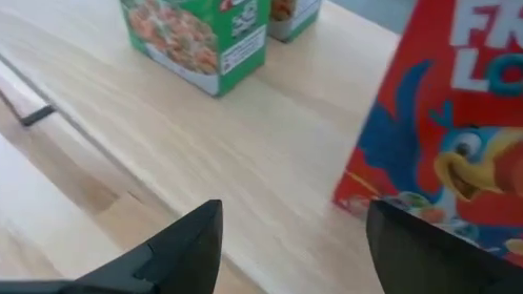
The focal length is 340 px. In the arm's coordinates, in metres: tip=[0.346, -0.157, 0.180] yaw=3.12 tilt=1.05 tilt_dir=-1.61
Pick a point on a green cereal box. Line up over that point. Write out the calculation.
Green cereal box: at (195, 7)
Spot straight below the gripper: (285, 263)
Gap right in the picture ≈ -0.043 m
Gap up in the picture ≈ 0.093 m
Picture right, in the arm's axes = (cos(yaw), sin(yaw)) = (cos(3.12), sin(3.12)) = (-1.000, 0.022)
Picture up, in the arm's axes = (-sin(yaw), cos(yaw)) = (-0.022, -1.000)
Move = gap right × picture right + gap up × picture up = -0.043 × (-1.000, 0.022) + 0.093 × (-0.022, -1.000) = (0.041, -0.094) m
New position = tip + move = (0.346, -0.157) + (0.041, -0.094) = (0.387, -0.251) m
Length of the move = √(0.041² + (-0.094)²) = 0.103 m
Lined up before the move (within 0.02 m)? 0.103 ≥ 0.02, so no
